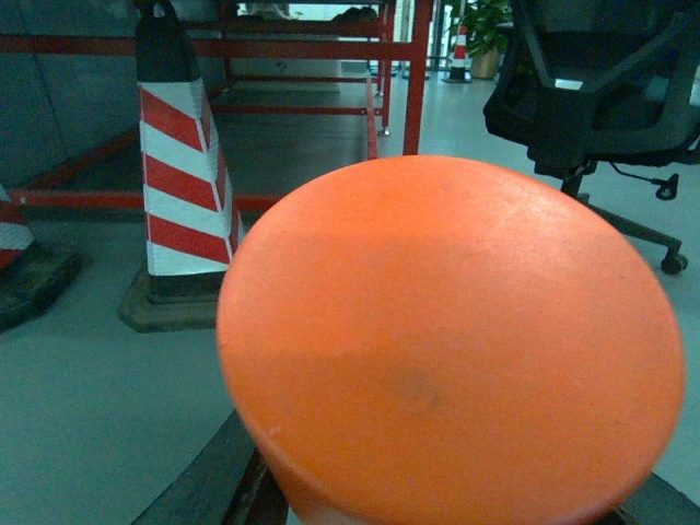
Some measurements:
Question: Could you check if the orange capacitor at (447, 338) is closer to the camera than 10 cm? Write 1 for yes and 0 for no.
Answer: 1

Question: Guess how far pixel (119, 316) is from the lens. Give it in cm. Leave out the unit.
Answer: 102.7

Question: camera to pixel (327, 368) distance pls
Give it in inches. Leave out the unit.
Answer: 2.6

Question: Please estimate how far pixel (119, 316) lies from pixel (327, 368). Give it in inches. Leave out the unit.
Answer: 43.8

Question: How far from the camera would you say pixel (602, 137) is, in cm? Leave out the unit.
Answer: 98.2

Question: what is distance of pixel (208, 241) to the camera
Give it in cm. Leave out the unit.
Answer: 99.4

